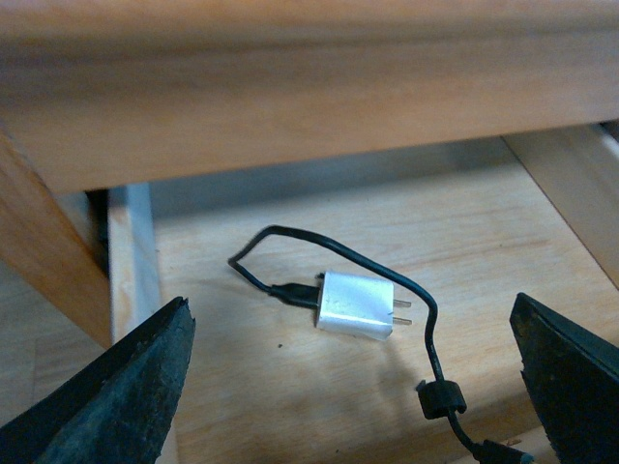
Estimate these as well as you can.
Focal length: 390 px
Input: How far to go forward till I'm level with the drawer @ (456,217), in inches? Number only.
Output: 8.8
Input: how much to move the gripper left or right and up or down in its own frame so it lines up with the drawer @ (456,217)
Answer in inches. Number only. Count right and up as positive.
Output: (4.8, -3.3)
